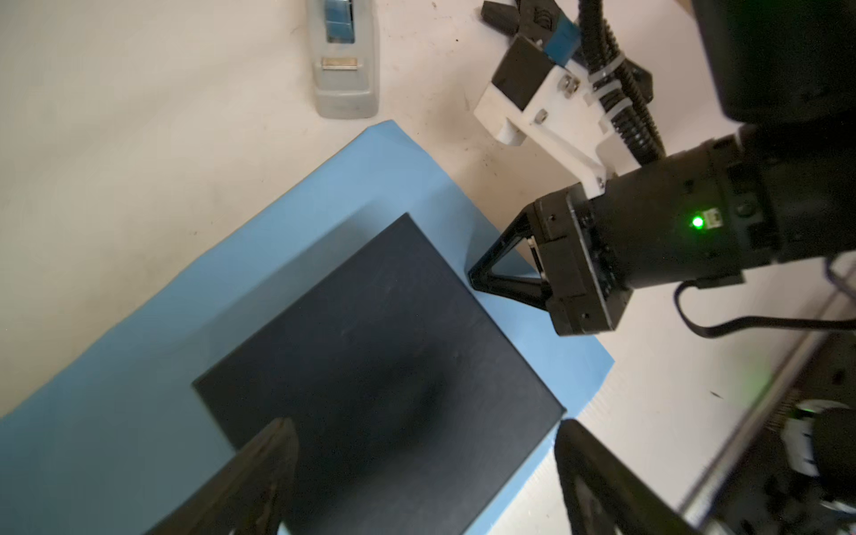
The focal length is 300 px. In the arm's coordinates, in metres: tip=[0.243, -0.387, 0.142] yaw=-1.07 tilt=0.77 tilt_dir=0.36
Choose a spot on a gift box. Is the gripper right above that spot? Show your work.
Gift box: at (379, 370)
Spot straight below the gripper: (410, 413)
Error right in the picture ≈ -0.015 m
Error up in the picture ≈ 0.018 m
Picture right, in the arm's axes = (cos(yaw), sin(yaw)) = (cos(-1.07), sin(-1.07)) = (0.480, -0.877)
Picture up, in the arm's axes = (-sin(yaw), cos(yaw)) = (0.877, 0.480)
Move = error right × picture right + error up × picture up = -0.015 × (0.480, -0.877) + 0.018 × (0.877, 0.480) = (0.009, 0.022) m
New position = tip + move = (0.243, -0.387) + (0.009, 0.022) = (0.252, -0.365) m
Distance to move = √(0.009² + 0.022²) = 0.024 m
Lined up (within 0.02 m)? 0.024 ≥ 0.02, so no
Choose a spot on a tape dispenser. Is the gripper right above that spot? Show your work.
Tape dispenser: at (344, 92)
Spot straight below the gripper: (410, 413)
Error right in the picture ≈ -0.050 m
Error up in the picture ≈ 0.217 m
Picture right, in the arm's axes = (cos(yaw), sin(yaw)) = (cos(-1.07), sin(-1.07)) = (0.480, -0.877)
Picture up, in the arm's axes = (-sin(yaw), cos(yaw)) = (0.877, 0.480)
Move = error right × picture right + error up × picture up = -0.050 × (0.480, -0.877) + 0.217 × (0.877, 0.480) = (0.166, 0.148) m
New position = tip + move = (0.243, -0.387) + (0.166, 0.148) = (0.409, -0.239) m
Distance to move = √(0.166² + 0.148²) = 0.222 m
Lined up (within 0.02 m)? 0.222 ≥ 0.02, so no
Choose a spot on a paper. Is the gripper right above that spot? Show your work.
Paper: at (138, 370)
Spot straight below the gripper: (410, 413)
Error right in the picture ≈ -0.177 m
Error up in the picture ≈ 0.019 m
Picture right, in the arm's axes = (cos(yaw), sin(yaw)) = (cos(-1.07), sin(-1.07)) = (0.480, -0.877)
Picture up, in the arm's axes = (-sin(yaw), cos(yaw)) = (0.877, 0.480)
Move = error right × picture right + error up × picture up = -0.177 × (0.480, -0.877) + 0.019 × (0.877, 0.480) = (-0.068, 0.164) m
New position = tip + move = (0.243, -0.387) + (-0.068, 0.164) = (0.175, -0.223) m
Distance to move = √((-0.068)² + 0.164²) = 0.178 m
Lined up (within 0.02 m)? 0.178 ≥ 0.02, so no
